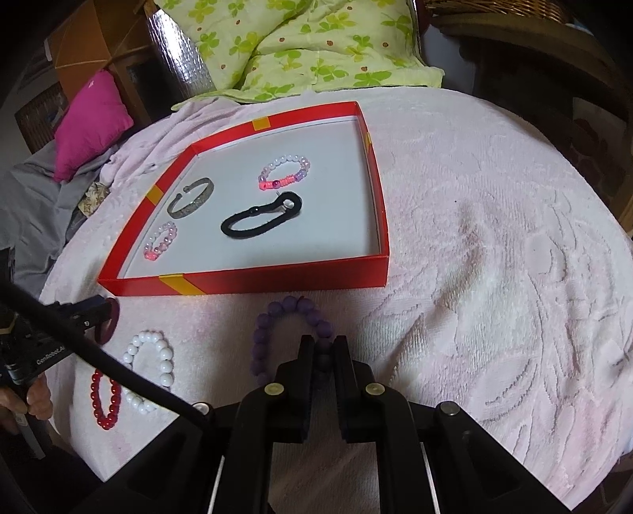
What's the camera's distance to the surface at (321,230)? 172 millimeters.
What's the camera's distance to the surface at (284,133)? 285 millimeters.
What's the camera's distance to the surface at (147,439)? 112 millimeters.
